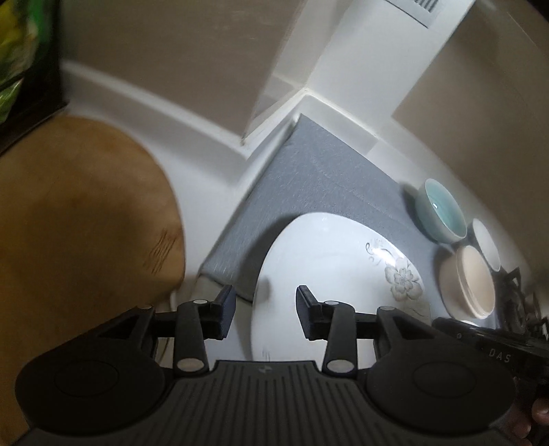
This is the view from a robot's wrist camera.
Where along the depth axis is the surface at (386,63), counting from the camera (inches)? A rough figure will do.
The surface at (386,63) has a depth from the camera of 12 in.
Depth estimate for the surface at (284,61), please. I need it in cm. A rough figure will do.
In camera coordinates, the surface at (284,61) has a depth of 19 cm.
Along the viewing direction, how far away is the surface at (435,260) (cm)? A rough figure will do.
From where the picture was taken, the surface at (435,260) is about 35 cm away.
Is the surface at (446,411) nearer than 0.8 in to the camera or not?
no
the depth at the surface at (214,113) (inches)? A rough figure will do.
The surface at (214,113) sits 9 in from the camera.
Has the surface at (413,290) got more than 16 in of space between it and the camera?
no
